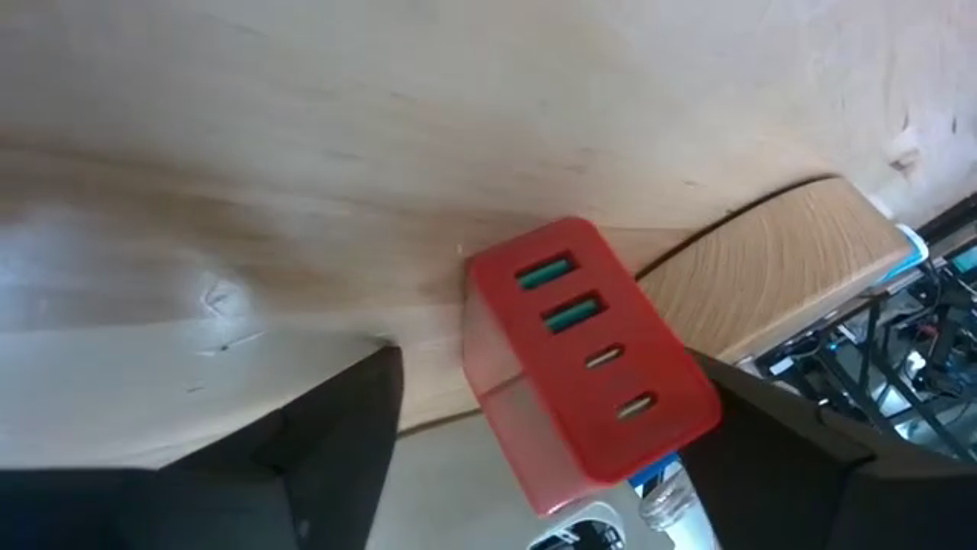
the red charger block left/right from fingers: Right 0.7 centimetres.
